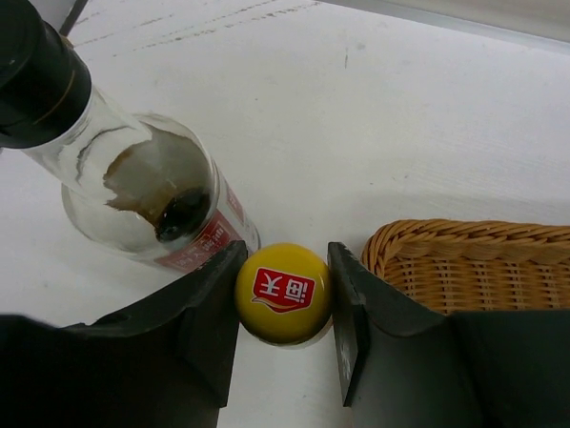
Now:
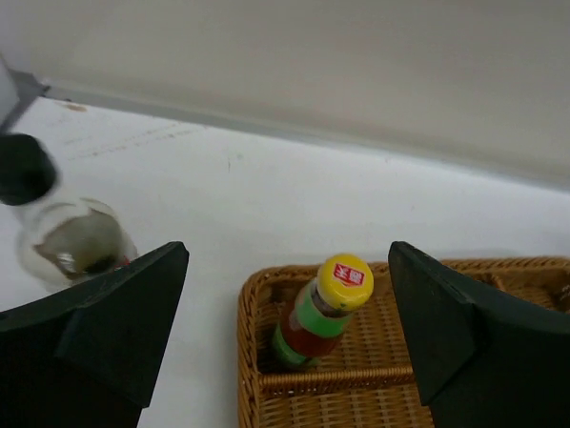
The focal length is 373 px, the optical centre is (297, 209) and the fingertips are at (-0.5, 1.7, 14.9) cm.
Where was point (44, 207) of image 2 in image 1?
[85, 136]
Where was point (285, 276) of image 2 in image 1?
[426, 236]
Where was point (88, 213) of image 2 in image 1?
[151, 137]
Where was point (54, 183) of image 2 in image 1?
[89, 99]
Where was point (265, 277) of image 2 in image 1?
[399, 235]
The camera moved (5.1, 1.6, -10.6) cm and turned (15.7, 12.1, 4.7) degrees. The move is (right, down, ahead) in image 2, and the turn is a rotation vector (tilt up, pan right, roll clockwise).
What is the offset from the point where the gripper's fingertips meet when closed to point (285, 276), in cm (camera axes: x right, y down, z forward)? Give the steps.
In image 1: (426, 236)
Lens distortion: small
With the camera's turn undone = (426, 236) rotated by (-15.7, -12.1, -4.7) degrees = (353, 332)
Disparity in x = 353 - 285 = 68 px
Pixels from centre = 353 - 297 = 56 px
Depth = (focal length × move right - pixels from centre × move ahead) / disparity = (373 × 5.1 - 56 × (-10.6)) / 68 = (1902.3 - (-593.6)) / 68 = 2495.9 / 68 = 36.7 cm
Right of the camera = (x - centre x) × depth / focal length = (285 - 297) × 36.7 / 373 = -1.2 cm
Down from the camera = (y - centre y) × depth / focal length = (276 - 209) × 36.7 / 373 = 6.6 cm
From the fingertips = (right, down, depth) - fingertips = (-1.2, 6.6, 36.7) - (-0.5, 1.7, 14.9) = (-0.7, 4.9, 21.8) cm
Would the fingertips close on that exact spot? no
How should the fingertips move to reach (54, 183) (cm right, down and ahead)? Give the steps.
In image 1: (89, 99)
Lens distortion: small
With the camera's turn undone = (89, 99) rotated by (-15.7, -12.1, -4.7) degrees = (-24, 218)
Disparity in x = -24 - 54 = -78 px
Pixels from centre = -24 - 297 = -321 px
Depth = (focal length × move right - pixels from centre × move ahead) / disparity = (373 × 5.1 - (-321) × (-10.6)) / (-78) = (1902.3 - 3402.6) / (-78) = -1500.3 / (-78) = 19.2 cm
Right of the camera ≈ -12.7 cm
Down from the camera ≈ -1.3 cm
From the fingertips = (right, down, depth) - fingertips = (-12.7, -1.3, 19.2) - (-0.5, 1.7, 14.9) = (-12.2, -3.0, 4.3) cm
Would the fingertips close on that exact spot? no
